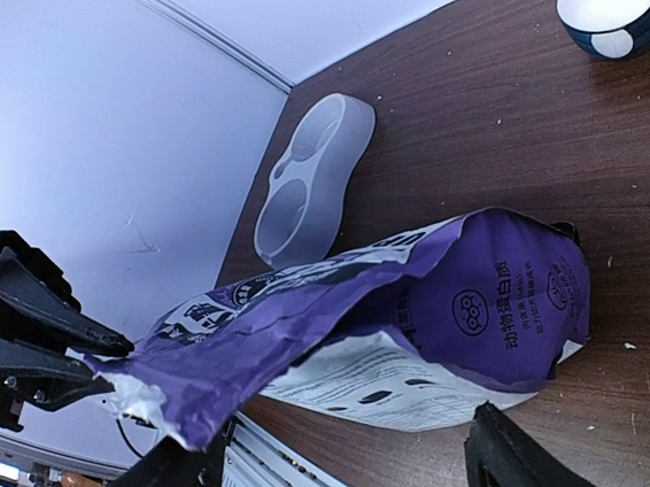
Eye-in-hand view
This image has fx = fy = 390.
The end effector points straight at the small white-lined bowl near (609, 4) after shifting 0.276 meters to the right and 0.174 meters up.
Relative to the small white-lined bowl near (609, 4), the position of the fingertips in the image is lower.
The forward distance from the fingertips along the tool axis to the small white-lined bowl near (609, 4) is 0.293 meters.
